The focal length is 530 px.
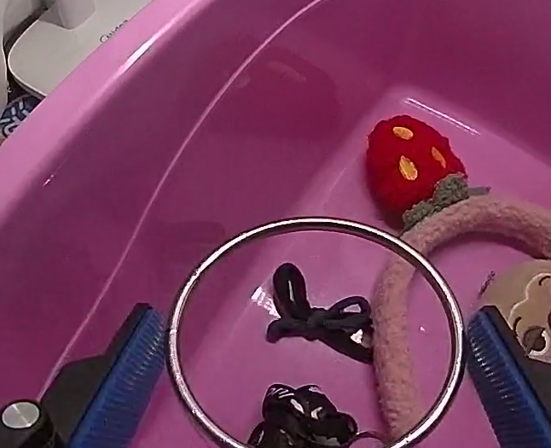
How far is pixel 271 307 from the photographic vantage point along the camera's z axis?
0.921 feet

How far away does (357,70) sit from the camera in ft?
0.897

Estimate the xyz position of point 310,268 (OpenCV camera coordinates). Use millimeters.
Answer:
(19, 25, 291)

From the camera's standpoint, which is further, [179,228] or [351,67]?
[351,67]

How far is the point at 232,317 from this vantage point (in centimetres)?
27.5

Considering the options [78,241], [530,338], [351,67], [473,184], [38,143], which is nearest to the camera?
[38,143]

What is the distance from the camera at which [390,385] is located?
0.245 metres

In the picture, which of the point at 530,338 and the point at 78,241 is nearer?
the point at 78,241

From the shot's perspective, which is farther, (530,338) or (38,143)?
(530,338)

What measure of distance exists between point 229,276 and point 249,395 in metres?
0.063

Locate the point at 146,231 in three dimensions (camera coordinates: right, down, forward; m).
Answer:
(-0.041, 0.003, 0.164)

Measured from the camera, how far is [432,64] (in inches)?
12.59

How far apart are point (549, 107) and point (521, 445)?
0.276 m

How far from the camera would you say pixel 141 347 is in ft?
0.337

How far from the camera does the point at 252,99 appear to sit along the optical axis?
18.6cm

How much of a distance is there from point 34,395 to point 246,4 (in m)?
0.135

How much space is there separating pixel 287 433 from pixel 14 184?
16.3 cm

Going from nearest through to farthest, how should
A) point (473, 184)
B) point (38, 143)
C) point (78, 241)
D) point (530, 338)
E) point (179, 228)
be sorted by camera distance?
point (38, 143), point (78, 241), point (179, 228), point (530, 338), point (473, 184)

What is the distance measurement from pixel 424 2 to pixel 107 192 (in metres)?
0.230

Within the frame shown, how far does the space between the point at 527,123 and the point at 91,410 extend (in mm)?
321

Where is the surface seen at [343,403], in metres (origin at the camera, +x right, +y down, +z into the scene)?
(0.034, 0.094, 0.261)

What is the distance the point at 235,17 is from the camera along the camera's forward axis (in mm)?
146

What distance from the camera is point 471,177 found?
32.3cm
